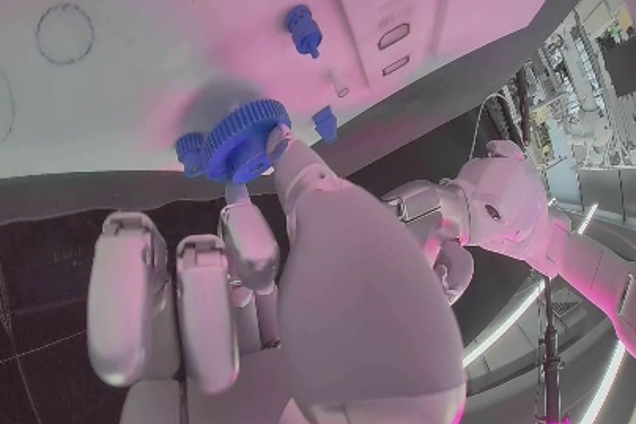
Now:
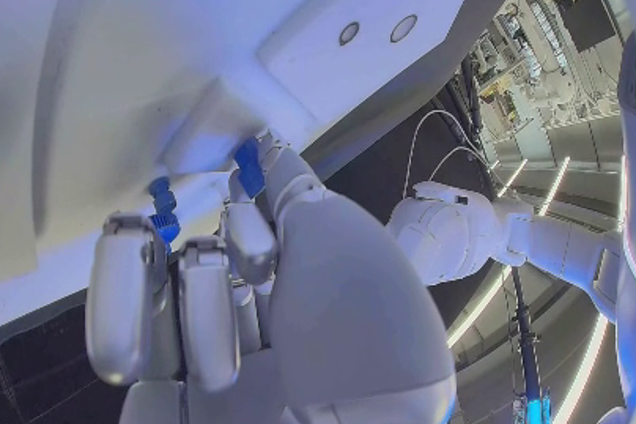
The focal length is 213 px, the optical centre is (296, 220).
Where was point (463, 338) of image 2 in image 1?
[471, 365]
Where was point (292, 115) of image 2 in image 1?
[426, 26]
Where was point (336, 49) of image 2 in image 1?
out of view
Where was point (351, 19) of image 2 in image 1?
out of view
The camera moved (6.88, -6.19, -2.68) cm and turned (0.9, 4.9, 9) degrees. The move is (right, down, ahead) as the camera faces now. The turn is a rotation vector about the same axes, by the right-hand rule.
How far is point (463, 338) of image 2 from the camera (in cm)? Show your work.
Match in image 1: (471, 365)
Lens distortion: too large to triangulate
Depth by eye ≈ 225.6 cm
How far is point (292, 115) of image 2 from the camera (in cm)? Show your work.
Match in image 1: (426, 26)
Lens distortion: too large to triangulate
Depth by eye ≈ 14.7 cm
